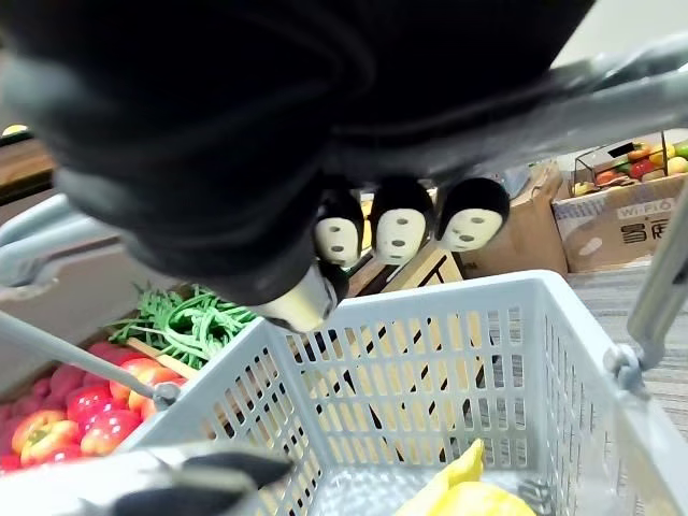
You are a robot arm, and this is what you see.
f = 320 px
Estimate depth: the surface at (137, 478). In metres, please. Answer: approx. 0.10 m
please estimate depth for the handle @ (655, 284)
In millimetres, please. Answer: approx. 92 mm
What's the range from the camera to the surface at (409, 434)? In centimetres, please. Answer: approx. 32 cm
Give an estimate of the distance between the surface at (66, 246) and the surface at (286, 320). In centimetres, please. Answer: approx. 6 cm
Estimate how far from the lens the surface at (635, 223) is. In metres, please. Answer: approx. 1.18 m
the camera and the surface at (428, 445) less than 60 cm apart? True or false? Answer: true
